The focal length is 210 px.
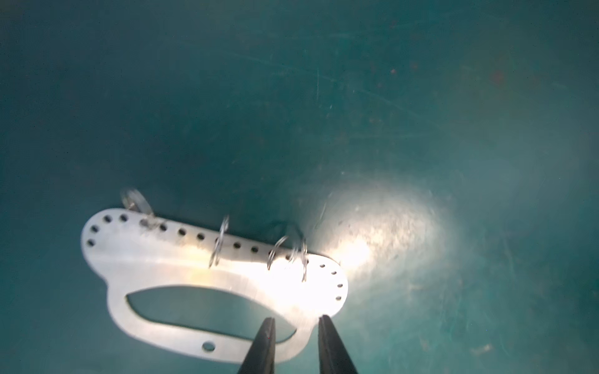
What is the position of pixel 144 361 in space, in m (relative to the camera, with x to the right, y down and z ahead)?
(-0.097, 0.092, 0.135)

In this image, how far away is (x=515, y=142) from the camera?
112 millimetres

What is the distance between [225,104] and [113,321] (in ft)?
0.448

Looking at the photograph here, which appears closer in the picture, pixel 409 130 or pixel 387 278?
pixel 409 130

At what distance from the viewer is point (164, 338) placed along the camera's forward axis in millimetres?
131

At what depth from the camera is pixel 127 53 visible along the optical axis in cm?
9.4

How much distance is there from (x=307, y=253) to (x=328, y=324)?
4.8cm

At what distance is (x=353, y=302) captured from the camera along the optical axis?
5.18 inches

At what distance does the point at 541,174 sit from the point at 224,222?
17.9 centimetres

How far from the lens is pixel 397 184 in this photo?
0.115 m

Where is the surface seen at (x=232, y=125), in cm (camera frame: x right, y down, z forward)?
(-3.1, -3.8, 10.4)

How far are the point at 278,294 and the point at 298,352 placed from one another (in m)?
0.043

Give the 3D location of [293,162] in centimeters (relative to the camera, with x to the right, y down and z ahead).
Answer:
(-0.1, -2.2, 10.9)

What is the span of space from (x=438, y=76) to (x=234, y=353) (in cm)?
18.8

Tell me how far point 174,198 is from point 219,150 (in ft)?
0.112

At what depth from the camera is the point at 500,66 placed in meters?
0.103

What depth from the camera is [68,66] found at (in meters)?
0.094

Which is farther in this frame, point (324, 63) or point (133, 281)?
point (133, 281)

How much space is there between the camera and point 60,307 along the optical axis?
123mm

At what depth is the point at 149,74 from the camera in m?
0.097
